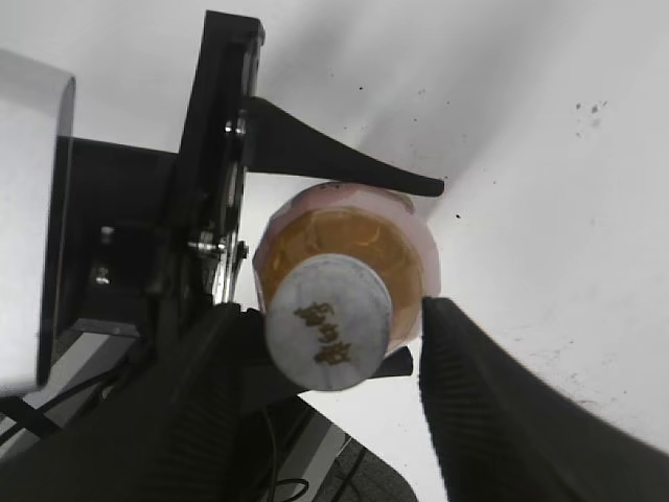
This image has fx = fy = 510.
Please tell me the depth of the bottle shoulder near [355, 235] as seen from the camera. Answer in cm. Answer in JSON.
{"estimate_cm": 14.8}
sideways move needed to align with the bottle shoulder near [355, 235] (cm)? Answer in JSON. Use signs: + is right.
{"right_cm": 0.8}
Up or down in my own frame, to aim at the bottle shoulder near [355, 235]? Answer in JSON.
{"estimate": "up"}
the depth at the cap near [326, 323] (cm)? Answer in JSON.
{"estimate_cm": 11.5}
